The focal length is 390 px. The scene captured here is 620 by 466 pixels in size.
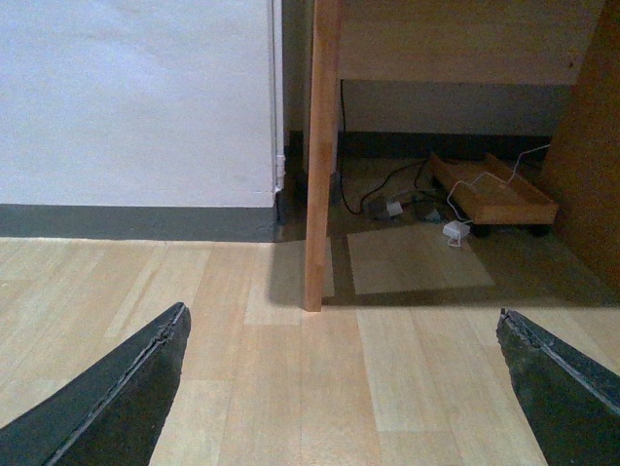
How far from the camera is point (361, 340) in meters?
0.787

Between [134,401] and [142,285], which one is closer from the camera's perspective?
[134,401]

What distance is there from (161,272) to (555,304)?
950mm

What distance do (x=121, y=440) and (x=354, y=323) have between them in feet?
2.575

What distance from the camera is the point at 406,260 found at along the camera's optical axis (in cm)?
104.4

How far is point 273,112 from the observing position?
898mm

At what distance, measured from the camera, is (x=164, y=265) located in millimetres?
982

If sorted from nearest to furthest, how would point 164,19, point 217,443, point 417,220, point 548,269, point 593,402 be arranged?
point 593,402, point 217,443, point 164,19, point 548,269, point 417,220

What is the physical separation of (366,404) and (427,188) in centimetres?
97.5

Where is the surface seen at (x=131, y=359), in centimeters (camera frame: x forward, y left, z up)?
(7.6, 3.5, -2.5)

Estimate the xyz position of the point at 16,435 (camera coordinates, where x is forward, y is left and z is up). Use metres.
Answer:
(0.059, 0.045, -0.031)

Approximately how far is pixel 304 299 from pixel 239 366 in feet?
0.737

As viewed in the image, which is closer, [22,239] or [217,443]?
[217,443]

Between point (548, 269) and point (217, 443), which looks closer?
point (217, 443)

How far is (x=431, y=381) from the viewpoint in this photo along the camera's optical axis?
700mm

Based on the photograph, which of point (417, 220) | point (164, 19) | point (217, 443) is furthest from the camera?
point (417, 220)

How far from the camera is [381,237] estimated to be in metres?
1.146

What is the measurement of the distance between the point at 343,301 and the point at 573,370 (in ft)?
2.717

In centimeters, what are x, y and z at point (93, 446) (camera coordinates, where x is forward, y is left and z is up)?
(6.4, 3.6, -3.6)

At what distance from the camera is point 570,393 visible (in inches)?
2.99

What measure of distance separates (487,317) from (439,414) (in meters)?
0.306

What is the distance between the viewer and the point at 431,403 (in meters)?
0.659

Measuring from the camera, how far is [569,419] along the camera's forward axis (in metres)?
0.076
